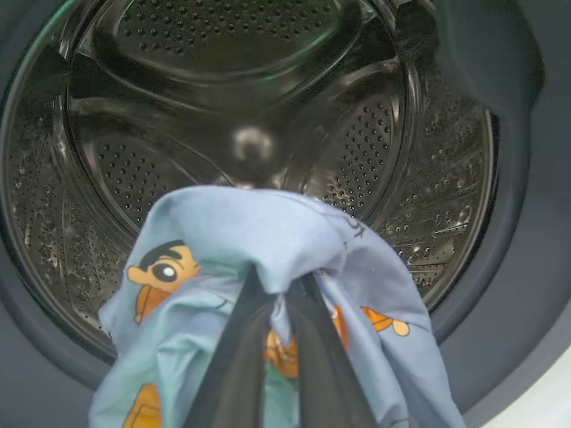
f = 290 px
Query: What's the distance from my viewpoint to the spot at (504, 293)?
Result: Around 7.5 inches
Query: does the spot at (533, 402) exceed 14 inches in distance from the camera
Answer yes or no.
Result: No
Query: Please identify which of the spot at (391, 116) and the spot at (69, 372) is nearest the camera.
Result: The spot at (69, 372)
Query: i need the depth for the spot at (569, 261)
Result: Around 5.7 inches
